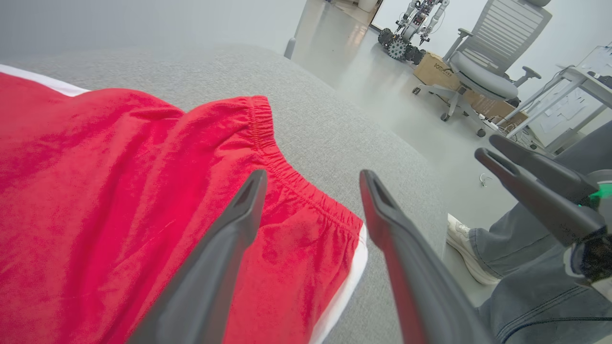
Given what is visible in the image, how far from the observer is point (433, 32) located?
100.49 inches

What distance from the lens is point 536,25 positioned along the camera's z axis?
4.987 ft

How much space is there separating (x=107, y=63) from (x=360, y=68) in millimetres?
1902

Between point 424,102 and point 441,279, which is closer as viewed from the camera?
point 441,279

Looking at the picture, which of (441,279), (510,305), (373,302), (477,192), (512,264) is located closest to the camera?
(441,279)

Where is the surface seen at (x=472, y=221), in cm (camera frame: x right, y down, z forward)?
(72.3, 24.4, 99.6)

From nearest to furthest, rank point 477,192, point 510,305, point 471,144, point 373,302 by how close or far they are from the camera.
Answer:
point 373,302 → point 510,305 → point 477,192 → point 471,144

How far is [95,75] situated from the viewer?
0.640ft

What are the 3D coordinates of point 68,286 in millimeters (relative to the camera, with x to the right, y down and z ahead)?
(-113, 58, 105)

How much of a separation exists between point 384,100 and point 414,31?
1456 millimetres

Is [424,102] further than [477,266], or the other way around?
[424,102]

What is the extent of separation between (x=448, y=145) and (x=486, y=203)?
435 mm

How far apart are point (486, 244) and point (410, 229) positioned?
0.807 meters

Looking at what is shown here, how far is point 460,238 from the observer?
0.762m

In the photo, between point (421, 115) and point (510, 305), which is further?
point (421, 115)

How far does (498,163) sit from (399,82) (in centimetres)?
208.3

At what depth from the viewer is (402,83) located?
2.000 meters

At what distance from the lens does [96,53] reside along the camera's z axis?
0.217m

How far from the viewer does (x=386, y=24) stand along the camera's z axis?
300.8 centimetres

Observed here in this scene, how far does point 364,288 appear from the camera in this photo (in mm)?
175

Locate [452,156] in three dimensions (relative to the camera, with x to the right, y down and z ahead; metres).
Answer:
(0.863, -0.053, 1.362)

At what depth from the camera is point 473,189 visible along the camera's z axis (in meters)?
1.178

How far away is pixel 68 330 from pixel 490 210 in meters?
1.425
